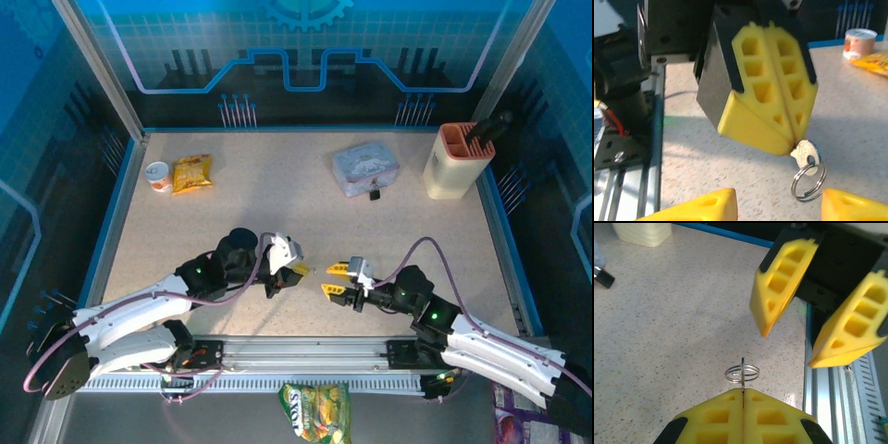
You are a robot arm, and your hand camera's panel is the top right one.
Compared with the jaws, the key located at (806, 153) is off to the right.
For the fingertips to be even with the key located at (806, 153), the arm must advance 1 inch.
